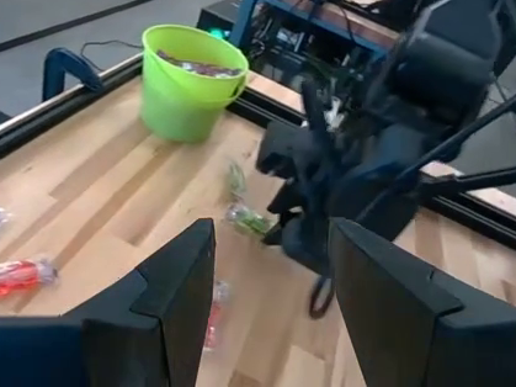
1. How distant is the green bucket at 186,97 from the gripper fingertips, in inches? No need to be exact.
16 in
